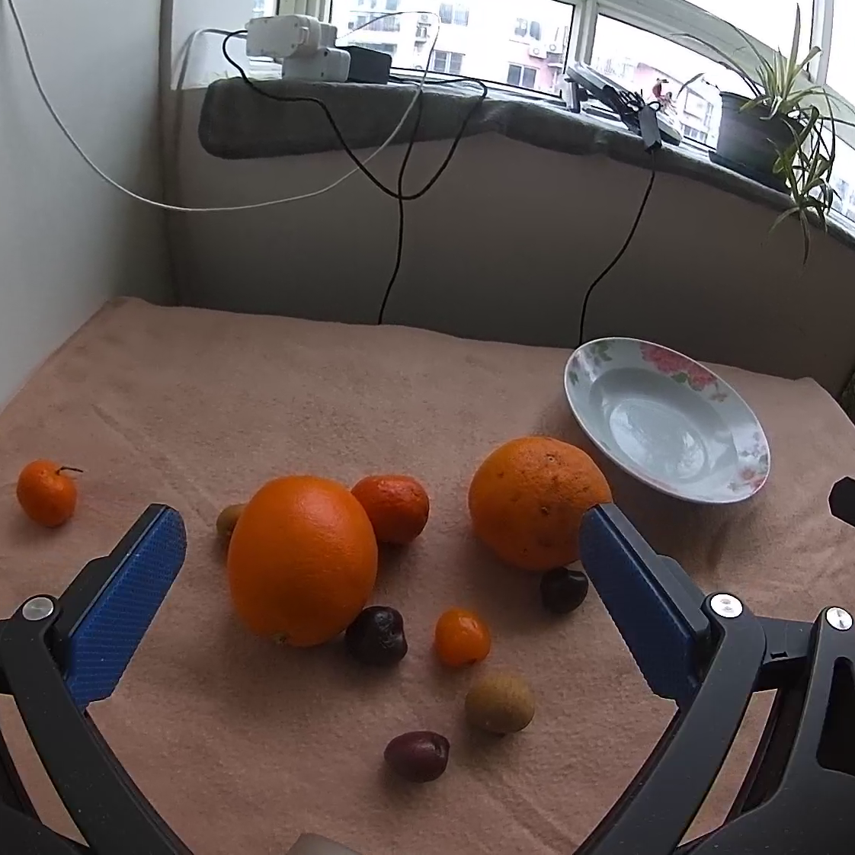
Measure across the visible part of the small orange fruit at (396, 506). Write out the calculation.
Physical size ≈ 3.6 cm
Endpoints: (379, 475), (413, 538)
Size in pixels = √((413 − 379)² + (538 − 475)²) = 72 px
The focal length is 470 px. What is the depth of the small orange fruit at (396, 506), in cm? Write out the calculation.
Distance = focal length × physical size ÷ size in pixels = 470 × 3.6 ÷ 72 = 23.5 cm
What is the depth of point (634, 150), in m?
0.414
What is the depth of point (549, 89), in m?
1.048
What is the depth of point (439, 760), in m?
0.127
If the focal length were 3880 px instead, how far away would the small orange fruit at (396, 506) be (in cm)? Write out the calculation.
Distance = focal length × physical size ÷ size in pixels = 3880 × 3.6 ÷ 72 = 194.0 cm
